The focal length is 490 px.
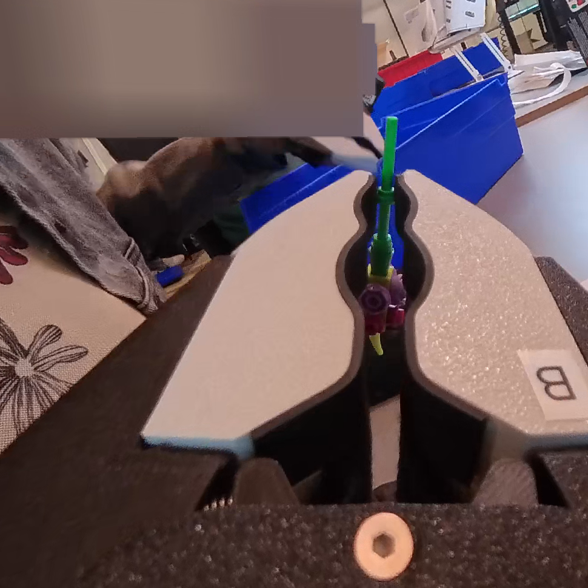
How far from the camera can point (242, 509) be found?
0.061 meters

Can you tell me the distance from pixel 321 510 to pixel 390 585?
0.010 m

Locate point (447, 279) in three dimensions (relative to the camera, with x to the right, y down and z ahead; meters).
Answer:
(0.029, -0.003, 0.087)

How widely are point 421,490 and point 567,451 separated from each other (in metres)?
0.162

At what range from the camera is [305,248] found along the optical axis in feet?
0.324

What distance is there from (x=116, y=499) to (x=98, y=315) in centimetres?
25.0

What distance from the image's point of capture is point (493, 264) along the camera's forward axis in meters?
0.088

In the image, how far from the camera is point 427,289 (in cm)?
8.6

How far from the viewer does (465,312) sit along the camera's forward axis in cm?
8.1

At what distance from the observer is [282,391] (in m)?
0.075

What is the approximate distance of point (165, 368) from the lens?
0.266 ft

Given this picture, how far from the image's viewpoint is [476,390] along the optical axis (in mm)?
69

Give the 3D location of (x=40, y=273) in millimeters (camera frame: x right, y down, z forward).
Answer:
(-127, -15, 289)

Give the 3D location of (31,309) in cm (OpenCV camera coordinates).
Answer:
(-12.1, 0.3, 27.0)

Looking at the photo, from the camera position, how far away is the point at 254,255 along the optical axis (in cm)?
9.9
